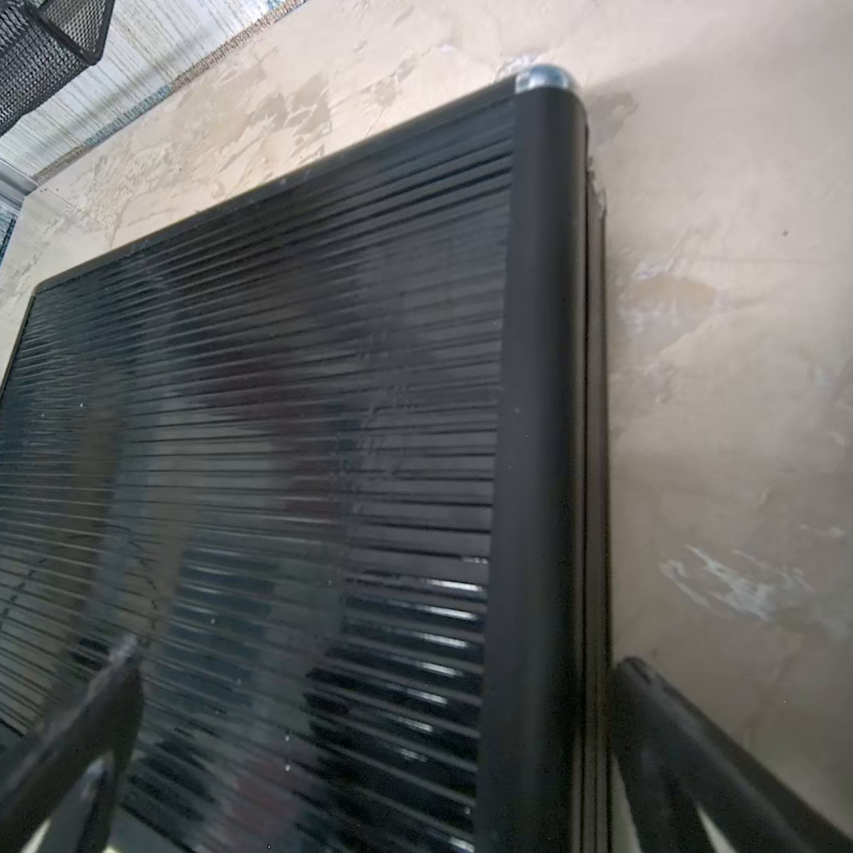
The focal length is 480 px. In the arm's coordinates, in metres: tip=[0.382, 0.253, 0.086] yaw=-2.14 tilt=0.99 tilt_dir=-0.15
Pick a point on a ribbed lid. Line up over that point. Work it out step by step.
Ribbed lid: pixel (293, 443)
Spot straight below the gripper: (409, 692)
Error right in the picture ≈ -0.039 m
Error up in the picture ≈ 0.061 m
Picture right, in the arm's axes = (cos(yaw), sin(yaw)) = (cos(-2.14), sin(-2.14)) = (-0.539, -0.842)
Picture up, in the arm's axes = (-sin(yaw), cos(yaw)) = (0.842, -0.539)
Move = error right × picture right + error up × picture up = -0.039 × (-0.539, -0.842) + 0.061 × (0.842, -0.539) = (0.072, 0.000) m
Target = tip + move = (0.382, 0.253) + (0.072, 0.000) = (0.454, 0.253) m
Distance to move = √(0.072² + 0.000²) = 0.072 m
Lined up to begin with (within 0.02 m)? 0.072 ≥ 0.02, so no
